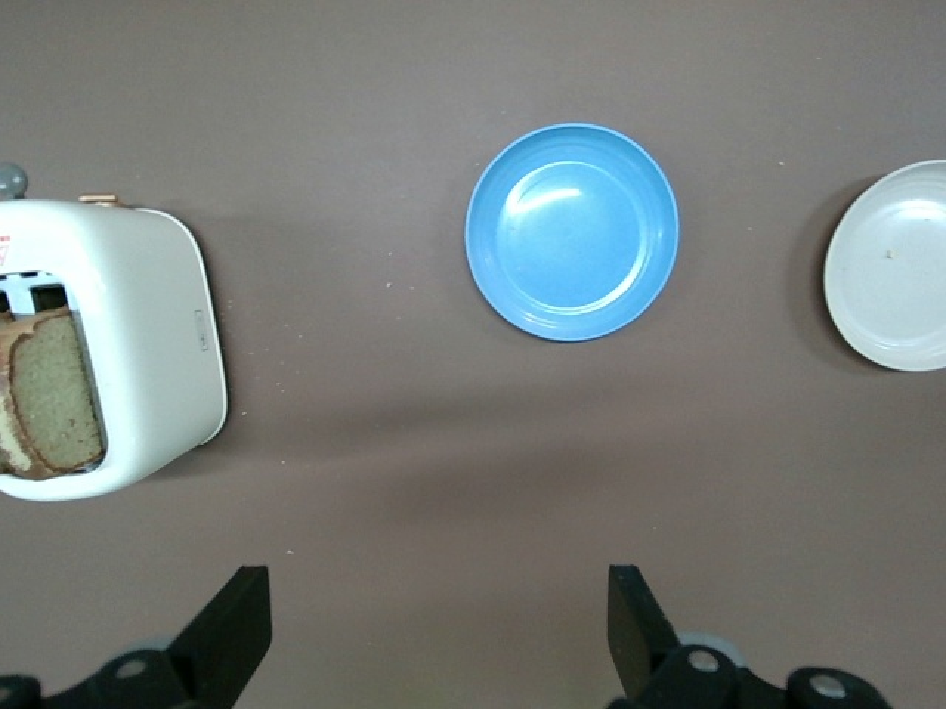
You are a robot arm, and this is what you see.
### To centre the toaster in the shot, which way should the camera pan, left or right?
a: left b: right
a

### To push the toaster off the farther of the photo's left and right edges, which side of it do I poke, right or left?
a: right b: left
b

